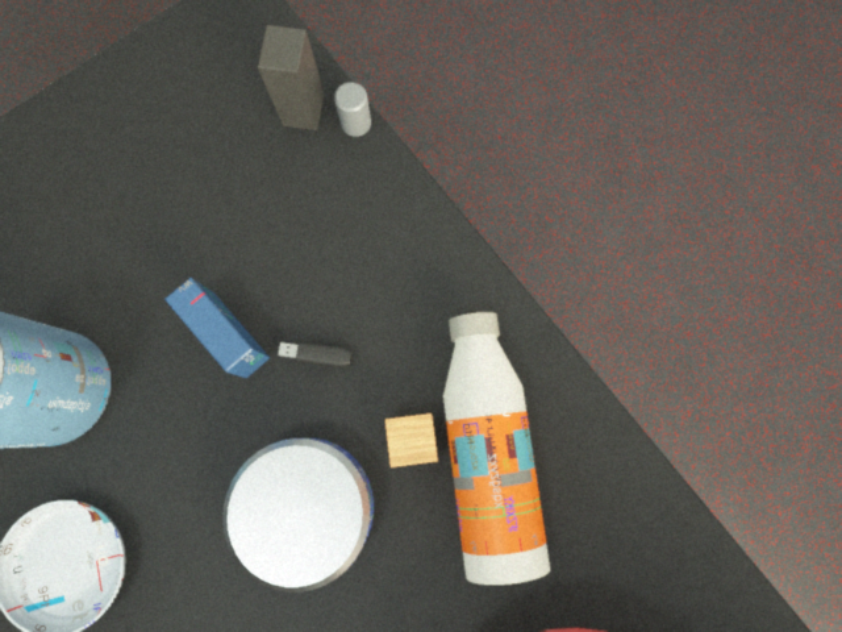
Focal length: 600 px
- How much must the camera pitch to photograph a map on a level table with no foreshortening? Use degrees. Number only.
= 11
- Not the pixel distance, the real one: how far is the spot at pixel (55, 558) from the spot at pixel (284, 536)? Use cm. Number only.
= 15.1
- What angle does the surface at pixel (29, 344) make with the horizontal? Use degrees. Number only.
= 90
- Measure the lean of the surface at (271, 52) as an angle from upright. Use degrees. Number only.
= 90
